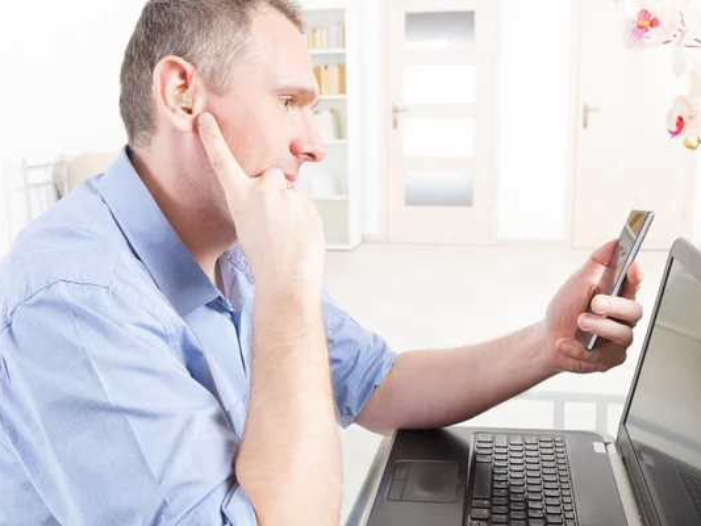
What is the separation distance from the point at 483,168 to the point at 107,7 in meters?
3.14

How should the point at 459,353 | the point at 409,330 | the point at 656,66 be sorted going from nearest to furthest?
the point at 459,353
the point at 409,330
the point at 656,66

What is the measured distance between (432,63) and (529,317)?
115 inches

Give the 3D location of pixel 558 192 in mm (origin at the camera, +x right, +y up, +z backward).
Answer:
(1692, 573, -6367)

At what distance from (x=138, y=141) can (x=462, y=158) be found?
5628 millimetres

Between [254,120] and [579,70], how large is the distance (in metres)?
5.67

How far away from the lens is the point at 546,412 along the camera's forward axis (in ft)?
9.05

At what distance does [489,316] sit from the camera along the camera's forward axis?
14.0ft

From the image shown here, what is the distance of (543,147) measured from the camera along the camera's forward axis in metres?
6.33

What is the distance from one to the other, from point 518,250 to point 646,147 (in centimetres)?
127

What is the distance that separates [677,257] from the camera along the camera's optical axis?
933mm

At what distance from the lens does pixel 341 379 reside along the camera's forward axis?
1.27 metres

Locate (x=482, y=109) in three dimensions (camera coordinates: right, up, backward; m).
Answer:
(1.07, 1.25, -6.39)

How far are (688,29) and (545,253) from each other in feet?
17.2

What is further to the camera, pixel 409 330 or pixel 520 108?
pixel 520 108

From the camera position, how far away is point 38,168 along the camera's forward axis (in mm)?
4260

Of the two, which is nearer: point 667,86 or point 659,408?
point 659,408

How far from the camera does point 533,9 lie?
6.18m

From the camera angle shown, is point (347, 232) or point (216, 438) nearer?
point (216, 438)

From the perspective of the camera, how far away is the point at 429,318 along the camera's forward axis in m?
4.25

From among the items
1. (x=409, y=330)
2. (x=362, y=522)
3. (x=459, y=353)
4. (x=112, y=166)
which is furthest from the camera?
(x=409, y=330)

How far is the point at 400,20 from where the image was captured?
6431 mm

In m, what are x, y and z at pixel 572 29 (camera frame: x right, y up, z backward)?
(1.74, 1.83, -6.13)
